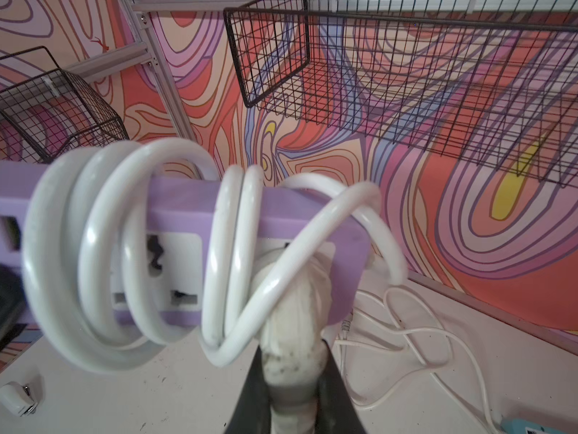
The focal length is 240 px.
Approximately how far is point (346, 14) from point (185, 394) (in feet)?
1.941

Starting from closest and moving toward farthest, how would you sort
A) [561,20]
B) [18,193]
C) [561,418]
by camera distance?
[18,193] → [561,20] → [561,418]

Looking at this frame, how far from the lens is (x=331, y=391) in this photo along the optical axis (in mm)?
68

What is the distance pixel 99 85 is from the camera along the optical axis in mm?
525

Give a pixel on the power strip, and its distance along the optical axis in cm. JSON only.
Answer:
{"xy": [180, 199], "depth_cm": 8.7}

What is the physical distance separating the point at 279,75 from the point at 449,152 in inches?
12.79

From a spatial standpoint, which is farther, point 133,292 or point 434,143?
point 434,143

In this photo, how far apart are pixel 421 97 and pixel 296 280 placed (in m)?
0.386

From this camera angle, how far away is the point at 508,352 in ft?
1.388

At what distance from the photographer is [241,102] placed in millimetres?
553

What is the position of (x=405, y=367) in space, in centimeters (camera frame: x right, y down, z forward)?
(20.4, 24.6, 42.4)

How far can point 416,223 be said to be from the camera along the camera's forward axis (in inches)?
19.18

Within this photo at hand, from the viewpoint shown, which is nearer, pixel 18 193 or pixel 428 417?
pixel 18 193

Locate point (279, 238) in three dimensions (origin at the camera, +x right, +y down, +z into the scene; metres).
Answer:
(-0.004, 0.007, 0.085)

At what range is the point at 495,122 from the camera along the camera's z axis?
32.4cm

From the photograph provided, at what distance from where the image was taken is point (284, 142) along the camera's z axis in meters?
0.558

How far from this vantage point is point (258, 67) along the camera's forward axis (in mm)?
478

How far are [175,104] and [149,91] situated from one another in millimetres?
63
